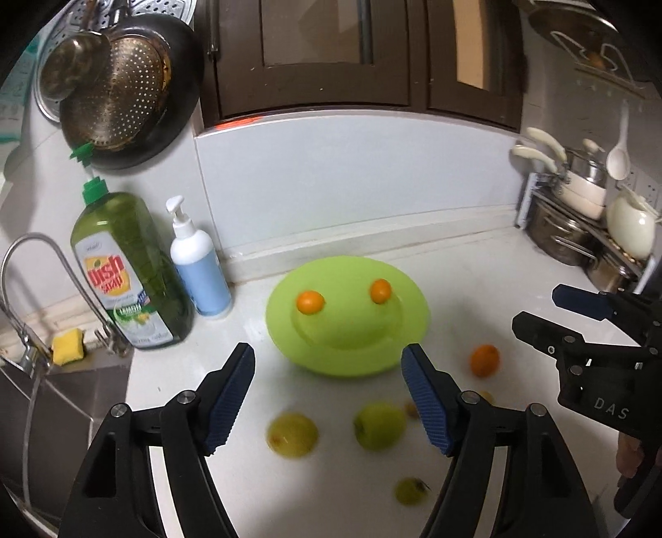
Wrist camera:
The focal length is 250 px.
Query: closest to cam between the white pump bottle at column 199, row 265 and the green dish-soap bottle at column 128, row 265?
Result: green dish-soap bottle
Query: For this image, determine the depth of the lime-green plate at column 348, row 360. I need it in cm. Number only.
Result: 28.8
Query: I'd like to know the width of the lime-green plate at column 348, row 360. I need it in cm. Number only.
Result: 22.3
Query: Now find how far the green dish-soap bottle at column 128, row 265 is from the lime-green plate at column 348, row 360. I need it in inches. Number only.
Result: 11.0
